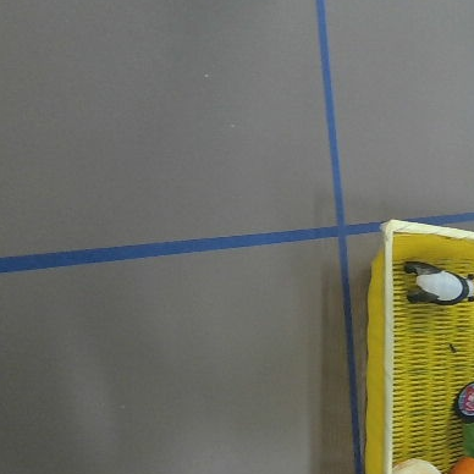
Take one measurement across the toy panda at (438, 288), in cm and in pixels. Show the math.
Actual size ≈ 3.6 cm
Edge pixels: (437, 303), (440, 269)
Size in the image = √((440 − 437)² + (303 − 269)²) = 34 px
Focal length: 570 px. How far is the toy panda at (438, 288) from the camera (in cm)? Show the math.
Distance from the camera = focal length × actual size / size in the image = 570 × 3.6 / 34 = 60.4 cm
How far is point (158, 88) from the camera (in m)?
0.430
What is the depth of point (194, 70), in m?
0.449
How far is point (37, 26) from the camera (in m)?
0.376
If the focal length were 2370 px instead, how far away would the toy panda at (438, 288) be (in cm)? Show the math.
Distance from the camera = focal length × actual size / size in the image = 2370 × 3.6 / 34 = 250.9 cm
